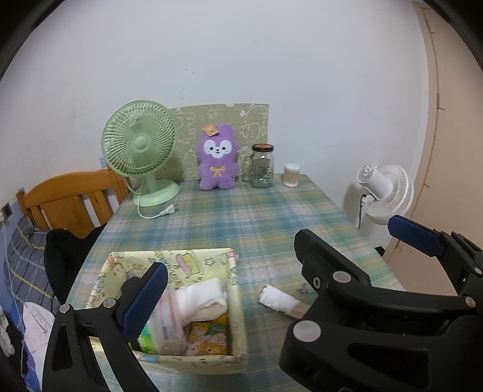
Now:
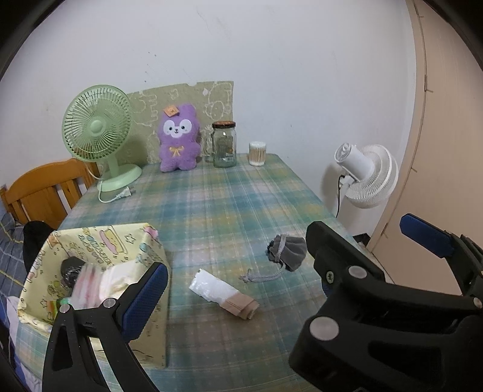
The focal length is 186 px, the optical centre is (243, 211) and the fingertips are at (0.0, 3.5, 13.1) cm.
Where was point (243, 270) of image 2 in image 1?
[299, 284]
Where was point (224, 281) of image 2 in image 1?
[288, 294]
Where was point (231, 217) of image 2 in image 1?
[280, 237]
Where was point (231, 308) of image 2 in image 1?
[297, 315]
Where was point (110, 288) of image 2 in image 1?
[194, 308]
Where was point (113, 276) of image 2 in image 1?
[195, 296]
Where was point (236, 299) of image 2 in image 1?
[300, 307]
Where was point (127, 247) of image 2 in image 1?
[204, 269]
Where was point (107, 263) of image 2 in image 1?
[176, 282]
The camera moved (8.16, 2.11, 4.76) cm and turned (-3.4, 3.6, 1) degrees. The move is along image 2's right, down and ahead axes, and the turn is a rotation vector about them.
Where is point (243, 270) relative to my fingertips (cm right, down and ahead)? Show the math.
Match in image 1: (299, 284)
Lens distortion: too large to triangulate
Depth ≈ 26.9 cm
Right of the camera ≈ 0.0 cm
Down from the camera ≈ 8.9 cm
From the fingertips = (right, down, depth) − fingertips = (0.0, 8.9, 26.9) − (0.0, 3.5, 13.1) = (0.0, 5.4, 13.8) cm
Is that point where the fingertips would close? no
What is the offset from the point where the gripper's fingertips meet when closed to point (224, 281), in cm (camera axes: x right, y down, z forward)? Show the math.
Match in image 1: (288, 294)
Lens distortion: too large to triangulate
Depth ≈ 23.6 cm
Right of the camera ≈ -2.5 cm
Down from the camera ≈ 9.5 cm
From the fingertips = (right, down, depth) − fingertips = (-2.5, 9.5, 23.6) − (0.0, 3.5, 13.1) = (-2.5, 6.0, 10.5) cm
Is that point where the fingertips would close? no
